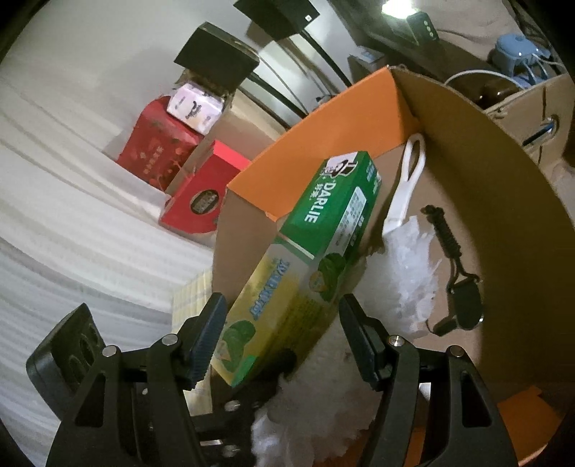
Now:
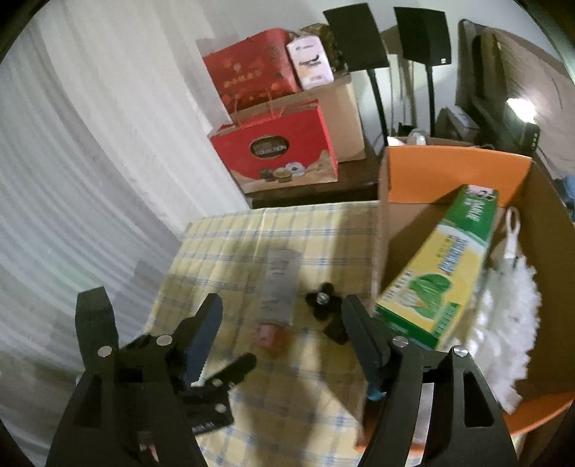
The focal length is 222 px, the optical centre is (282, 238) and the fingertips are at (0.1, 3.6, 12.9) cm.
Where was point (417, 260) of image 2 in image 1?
[236, 304]
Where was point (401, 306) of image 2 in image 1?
[216, 360]
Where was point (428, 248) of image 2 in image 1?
[249, 285]
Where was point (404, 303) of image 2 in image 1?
[218, 357]
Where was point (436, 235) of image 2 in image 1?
[262, 263]
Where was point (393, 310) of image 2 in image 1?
[213, 366]
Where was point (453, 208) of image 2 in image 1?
[295, 210]
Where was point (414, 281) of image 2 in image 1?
[226, 331]
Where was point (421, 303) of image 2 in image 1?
[228, 356]
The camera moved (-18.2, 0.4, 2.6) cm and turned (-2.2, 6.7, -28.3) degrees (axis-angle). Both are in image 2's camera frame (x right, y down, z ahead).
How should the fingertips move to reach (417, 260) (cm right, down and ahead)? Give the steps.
Same point in image 1: (236, 304)
Lens distortion: too large to triangulate
Depth by eye ≈ 15.2 cm
Right of the camera ≈ 10.8 cm
Down from the camera ≈ 1.7 cm
Offset = (right, down, depth) − fingertips = (10.8, 1.7, 15.2) − (0.1, 3.6, 12.9) = (10.7, -1.9, 2.3) cm
Between the fingers? no
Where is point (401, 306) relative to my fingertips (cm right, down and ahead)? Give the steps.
Same point in image 1: (216, 360)
Lens distortion: too large to triangulate
Depth by eye ≈ 12.6 cm
Right of the camera ≈ 7.9 cm
Down from the camera ≈ 4.5 cm
Offset = (right, down, depth) − fingertips = (7.9, 4.5, 12.6) − (0.1, 3.6, 12.9) = (7.8, 0.9, -0.3) cm
Between the fingers? no
